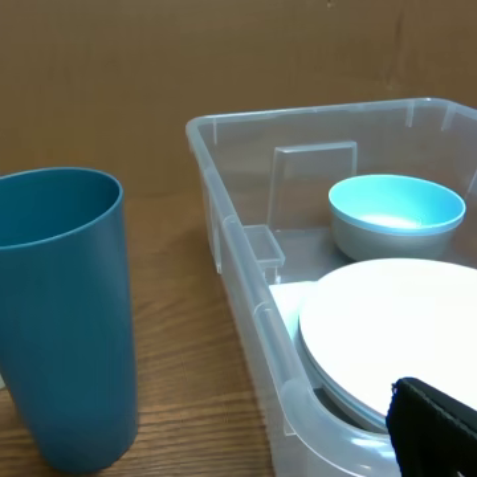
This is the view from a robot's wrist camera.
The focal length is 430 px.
What is the fingertip distance to the container at (276, 157)?
Answer: 39.6 cm
Looking at this frame, should the TCP go left to align with the dark cup at (66, 298)? Return a boolean.
Answer: true
How far across, left or right, is the blue bowl at (399, 212) from the jaws?
Answer: 22.0 cm right
What forward advance puts the fingertips level with the blue bowl at (399, 212)?
Answer: 33.3 cm
What's the distance to the dark cup at (66, 298) from the camera position?
Answer: 18.7 cm
